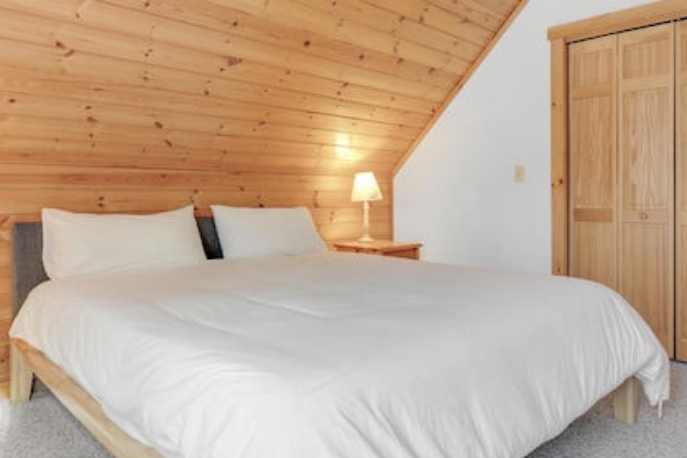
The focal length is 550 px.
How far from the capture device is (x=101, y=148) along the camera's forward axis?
108 inches

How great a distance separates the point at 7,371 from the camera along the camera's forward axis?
2546mm

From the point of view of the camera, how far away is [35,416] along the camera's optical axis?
2307 mm

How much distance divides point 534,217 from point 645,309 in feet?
2.66

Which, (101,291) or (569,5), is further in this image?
(569,5)

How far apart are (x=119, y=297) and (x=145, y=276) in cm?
45

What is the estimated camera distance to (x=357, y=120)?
3698 millimetres

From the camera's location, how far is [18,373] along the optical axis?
2.43 m

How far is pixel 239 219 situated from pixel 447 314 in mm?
1761

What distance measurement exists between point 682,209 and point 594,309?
1529mm

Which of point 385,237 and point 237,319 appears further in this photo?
point 385,237

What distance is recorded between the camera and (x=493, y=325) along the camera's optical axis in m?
1.58

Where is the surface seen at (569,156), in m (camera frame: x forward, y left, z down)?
(3.47, -1.39, -0.45)

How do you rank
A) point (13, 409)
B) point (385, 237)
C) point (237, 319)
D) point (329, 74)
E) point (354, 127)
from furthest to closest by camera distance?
point (385, 237) → point (354, 127) → point (329, 74) → point (13, 409) → point (237, 319)

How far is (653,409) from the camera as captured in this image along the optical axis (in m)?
2.43

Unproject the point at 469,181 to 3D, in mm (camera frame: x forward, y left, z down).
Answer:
(3957, -885, -344)

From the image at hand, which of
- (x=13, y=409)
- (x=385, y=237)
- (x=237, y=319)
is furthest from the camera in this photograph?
(x=385, y=237)

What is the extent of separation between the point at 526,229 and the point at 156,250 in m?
2.35

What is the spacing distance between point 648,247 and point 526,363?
2.06 metres

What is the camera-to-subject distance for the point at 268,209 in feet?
11.1

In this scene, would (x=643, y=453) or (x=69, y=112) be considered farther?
(x=69, y=112)

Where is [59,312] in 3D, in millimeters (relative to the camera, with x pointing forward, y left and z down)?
(1945, 1025, 301)

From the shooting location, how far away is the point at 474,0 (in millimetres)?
3286
